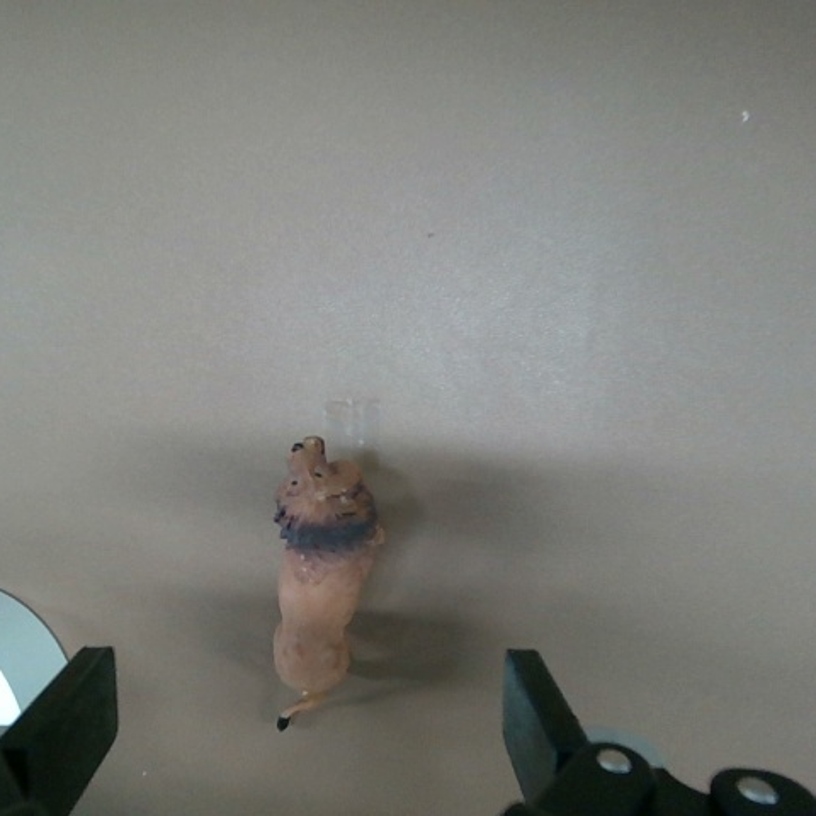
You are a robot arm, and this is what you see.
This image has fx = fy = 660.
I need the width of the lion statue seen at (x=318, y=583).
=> 1.2 inches
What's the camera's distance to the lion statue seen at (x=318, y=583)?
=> 8.6 inches
